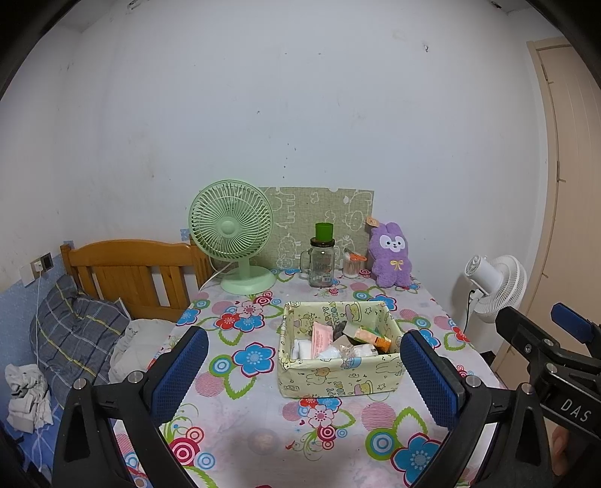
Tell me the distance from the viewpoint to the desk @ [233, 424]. About 28.2 centimetres from the camera.
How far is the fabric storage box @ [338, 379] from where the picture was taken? It's 31.3 centimetres away.
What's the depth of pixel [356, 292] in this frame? 67.5 centimetres.
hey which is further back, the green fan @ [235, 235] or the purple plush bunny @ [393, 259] The purple plush bunny is farther.
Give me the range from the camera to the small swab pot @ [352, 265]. That's 74.6 centimetres.
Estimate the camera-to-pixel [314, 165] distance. Around 70.7 centimetres.
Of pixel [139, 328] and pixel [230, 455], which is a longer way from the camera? Pixel [139, 328] is the farther one.
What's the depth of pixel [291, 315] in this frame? Maybe 43.4 centimetres.
